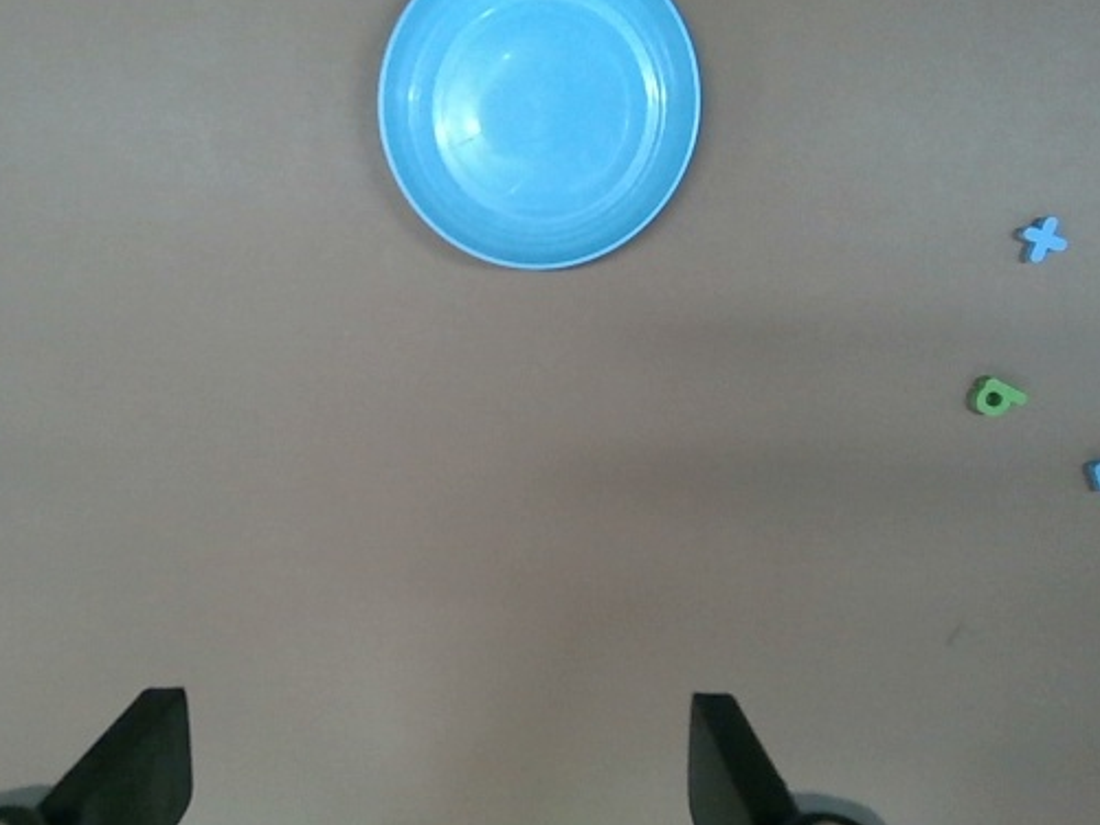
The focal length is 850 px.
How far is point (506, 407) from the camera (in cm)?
59.8
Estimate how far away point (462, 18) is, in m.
0.532
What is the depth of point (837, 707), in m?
0.648
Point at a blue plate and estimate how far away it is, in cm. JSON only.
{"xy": [541, 99], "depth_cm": 54.6}
